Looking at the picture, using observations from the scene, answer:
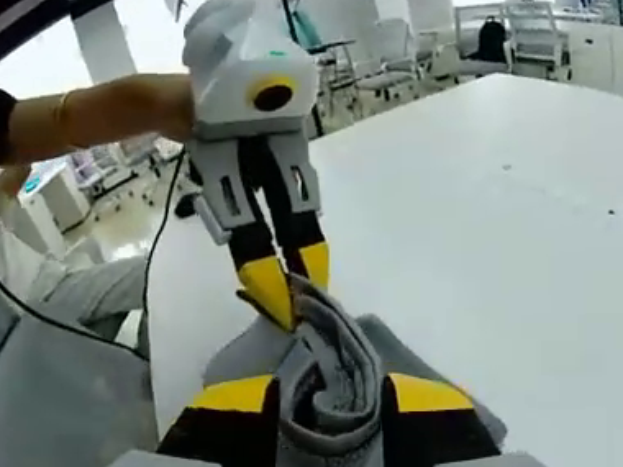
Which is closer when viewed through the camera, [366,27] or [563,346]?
[563,346]

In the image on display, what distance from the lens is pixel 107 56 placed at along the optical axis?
375.9cm

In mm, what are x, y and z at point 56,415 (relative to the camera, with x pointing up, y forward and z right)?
(-190, 246, -263)

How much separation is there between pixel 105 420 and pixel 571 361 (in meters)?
0.47

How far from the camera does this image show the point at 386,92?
313.4cm

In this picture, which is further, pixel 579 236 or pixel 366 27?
pixel 366 27

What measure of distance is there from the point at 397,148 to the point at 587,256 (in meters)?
0.46

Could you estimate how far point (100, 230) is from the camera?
3.17m

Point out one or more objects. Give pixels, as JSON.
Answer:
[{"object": "bunched towel", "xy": [325, 372]}]

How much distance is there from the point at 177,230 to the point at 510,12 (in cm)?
299.4

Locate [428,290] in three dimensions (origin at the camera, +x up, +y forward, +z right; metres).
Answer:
(-0.063, 0.356, 0.126)

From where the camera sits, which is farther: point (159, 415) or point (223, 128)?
point (159, 415)

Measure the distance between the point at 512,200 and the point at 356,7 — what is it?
5168 millimetres

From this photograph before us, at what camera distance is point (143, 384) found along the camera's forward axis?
349 mm

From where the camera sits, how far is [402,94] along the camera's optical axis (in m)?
3.42

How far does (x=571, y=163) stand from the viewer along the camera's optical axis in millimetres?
450

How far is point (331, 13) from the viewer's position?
4.30 m

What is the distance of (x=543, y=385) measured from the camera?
0.719 ft
